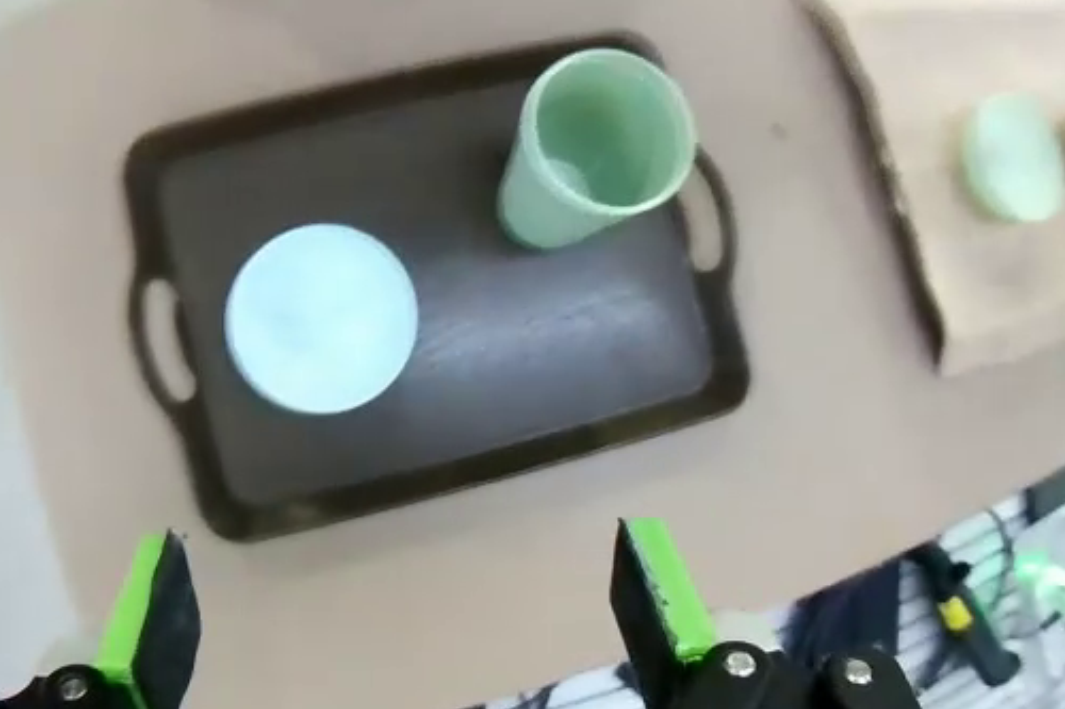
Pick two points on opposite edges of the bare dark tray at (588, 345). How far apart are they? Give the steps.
Physical size ≈ 28.5 cm
Edges: (382, 77), (483, 480)
Size in the image = √((483 - 382)² + (480 - 77)²) = 415 px
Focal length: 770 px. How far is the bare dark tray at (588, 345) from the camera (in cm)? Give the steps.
Depth = focal length · physical size / size in the image = 770 · 28.5 / 415 = 52.9 cm
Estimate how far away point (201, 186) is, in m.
0.519
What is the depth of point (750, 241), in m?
0.553
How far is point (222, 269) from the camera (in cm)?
51.5
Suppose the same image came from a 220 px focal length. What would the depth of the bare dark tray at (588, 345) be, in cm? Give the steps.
Depth = focal length · physical size / size in the image = 220 · 28.5 / 415 = 15.1 cm
